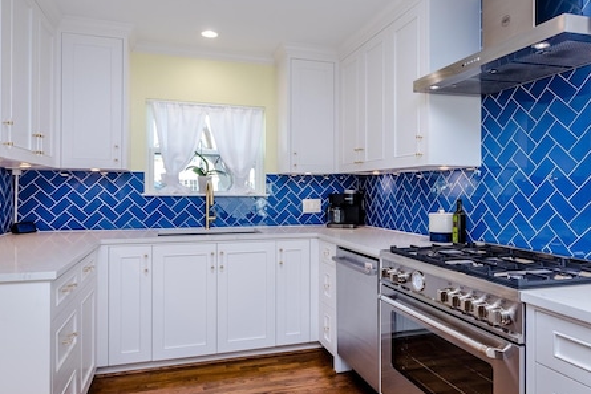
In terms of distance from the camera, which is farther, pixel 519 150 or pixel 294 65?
pixel 294 65

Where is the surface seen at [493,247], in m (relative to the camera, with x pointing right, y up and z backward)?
(1.06, -0.27, -2.25)

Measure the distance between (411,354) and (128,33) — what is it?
284 centimetres

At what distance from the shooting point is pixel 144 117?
11.8 ft

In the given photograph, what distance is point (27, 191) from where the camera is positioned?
10.9 ft

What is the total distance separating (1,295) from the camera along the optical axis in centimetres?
174

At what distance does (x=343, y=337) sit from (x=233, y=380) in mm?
774

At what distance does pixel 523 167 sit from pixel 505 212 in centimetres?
27

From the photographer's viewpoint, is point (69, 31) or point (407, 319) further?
point (69, 31)

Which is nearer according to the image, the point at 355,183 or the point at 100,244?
the point at 100,244

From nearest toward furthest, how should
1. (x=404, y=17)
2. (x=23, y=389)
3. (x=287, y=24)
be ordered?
(x=23, y=389), (x=404, y=17), (x=287, y=24)

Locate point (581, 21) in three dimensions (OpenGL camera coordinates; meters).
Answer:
(1.00, 0.61, -1.44)

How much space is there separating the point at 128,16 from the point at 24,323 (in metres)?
2.10

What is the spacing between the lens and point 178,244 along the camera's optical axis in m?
3.03

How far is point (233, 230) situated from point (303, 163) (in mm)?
799

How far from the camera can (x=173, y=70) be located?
11.9 feet

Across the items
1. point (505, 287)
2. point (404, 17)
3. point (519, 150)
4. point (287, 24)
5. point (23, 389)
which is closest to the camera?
point (505, 287)

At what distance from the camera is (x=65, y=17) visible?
300 centimetres

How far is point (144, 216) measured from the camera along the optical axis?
3554 mm

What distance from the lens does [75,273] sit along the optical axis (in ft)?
7.32

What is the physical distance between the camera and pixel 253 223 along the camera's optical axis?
377cm

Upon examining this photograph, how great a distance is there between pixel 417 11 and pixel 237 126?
6.20ft

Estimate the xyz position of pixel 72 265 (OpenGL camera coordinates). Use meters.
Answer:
(-1.05, -0.32, -2.09)
